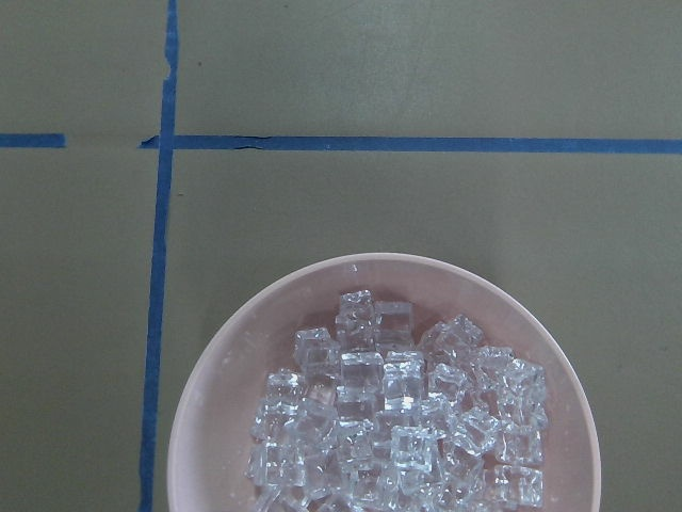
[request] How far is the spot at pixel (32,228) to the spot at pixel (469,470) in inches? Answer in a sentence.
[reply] From the spot at pixel (32,228) to the spot at pixel (469,470) it is 12.9 in.
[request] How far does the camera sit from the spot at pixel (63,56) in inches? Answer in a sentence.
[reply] The camera's distance to the spot at pixel (63,56) comes out to 14.0 in.
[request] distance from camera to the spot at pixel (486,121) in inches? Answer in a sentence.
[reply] The spot at pixel (486,121) sits 13.8 in from the camera.
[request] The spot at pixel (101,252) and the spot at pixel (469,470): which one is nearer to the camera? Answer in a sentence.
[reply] Out of the spot at pixel (101,252) and the spot at pixel (469,470), closest to the camera is the spot at pixel (469,470).
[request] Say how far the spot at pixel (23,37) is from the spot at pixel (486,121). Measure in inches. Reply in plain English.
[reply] Straight-line distance, the spot at pixel (23,37) to the spot at pixel (486,121): 13.4 in.
